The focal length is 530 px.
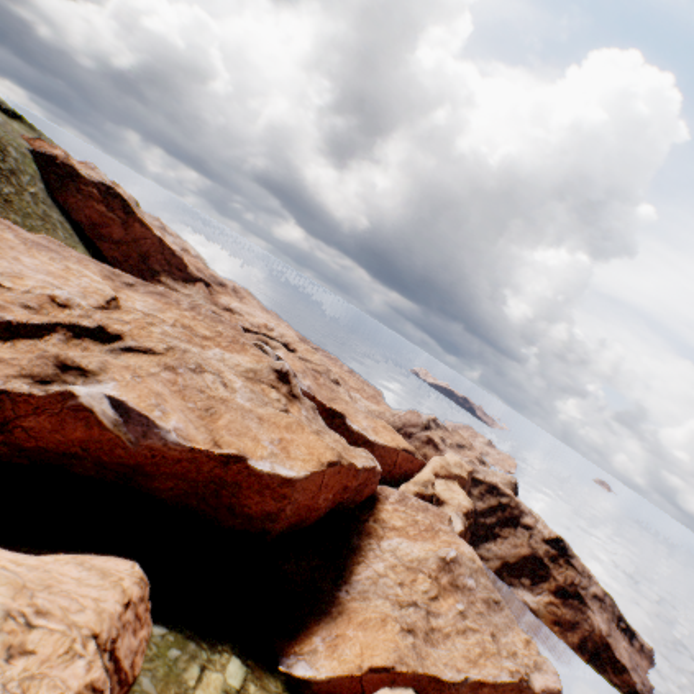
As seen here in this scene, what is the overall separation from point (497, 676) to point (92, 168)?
81.4 m

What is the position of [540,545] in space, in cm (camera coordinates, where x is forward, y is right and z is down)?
(7423, 2861, 2914)

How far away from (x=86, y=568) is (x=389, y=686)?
20.3m

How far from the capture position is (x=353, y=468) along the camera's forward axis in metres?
46.3

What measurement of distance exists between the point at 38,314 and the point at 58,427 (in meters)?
13.2

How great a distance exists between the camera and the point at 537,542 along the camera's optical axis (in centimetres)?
7464

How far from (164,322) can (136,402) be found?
2597cm

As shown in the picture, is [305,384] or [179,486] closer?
[179,486]

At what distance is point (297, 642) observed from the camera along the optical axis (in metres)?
36.3

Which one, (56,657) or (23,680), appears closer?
(23,680)

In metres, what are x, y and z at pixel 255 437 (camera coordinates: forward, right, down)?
(41.57, -6.86, 7.05)

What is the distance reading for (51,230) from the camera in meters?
59.8

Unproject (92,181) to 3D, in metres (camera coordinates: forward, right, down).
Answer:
(70.23, -31.73, -20.94)

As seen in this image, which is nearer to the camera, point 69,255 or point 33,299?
point 33,299

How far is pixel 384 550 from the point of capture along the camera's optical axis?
168ft

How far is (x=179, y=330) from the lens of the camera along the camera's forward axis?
57.9 metres

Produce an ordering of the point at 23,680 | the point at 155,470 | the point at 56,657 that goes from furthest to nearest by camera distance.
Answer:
the point at 155,470 → the point at 56,657 → the point at 23,680

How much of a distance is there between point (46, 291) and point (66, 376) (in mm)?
13235

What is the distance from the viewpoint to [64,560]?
2675 centimetres

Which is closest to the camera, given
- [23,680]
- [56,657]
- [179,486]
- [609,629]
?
[23,680]

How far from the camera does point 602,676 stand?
2481 inches

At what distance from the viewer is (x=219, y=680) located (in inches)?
1171

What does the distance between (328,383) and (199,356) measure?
105 feet
